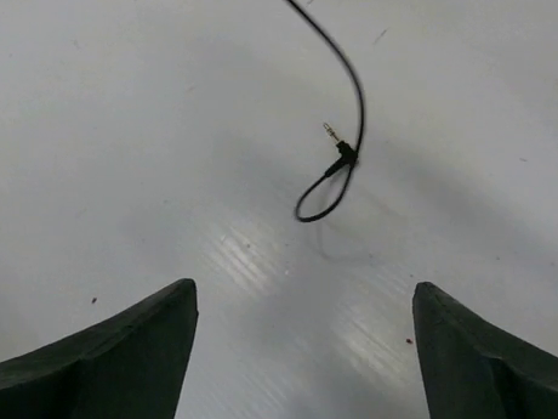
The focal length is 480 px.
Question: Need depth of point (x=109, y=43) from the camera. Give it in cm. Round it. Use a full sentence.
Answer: The camera is separated from point (x=109, y=43) by 38 centimetres.

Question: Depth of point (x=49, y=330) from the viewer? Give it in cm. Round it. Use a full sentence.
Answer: Point (x=49, y=330) is at a depth of 28 centimetres.

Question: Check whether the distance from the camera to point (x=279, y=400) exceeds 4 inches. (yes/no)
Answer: yes

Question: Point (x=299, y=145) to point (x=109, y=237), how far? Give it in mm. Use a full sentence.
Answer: Going straight from point (x=299, y=145) to point (x=109, y=237) covers 128 millimetres.

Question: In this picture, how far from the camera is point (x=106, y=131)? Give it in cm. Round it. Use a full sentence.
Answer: The depth of point (x=106, y=131) is 34 centimetres.

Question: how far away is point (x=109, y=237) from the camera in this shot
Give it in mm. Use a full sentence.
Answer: Measured from the camera, point (x=109, y=237) is 299 millimetres away.

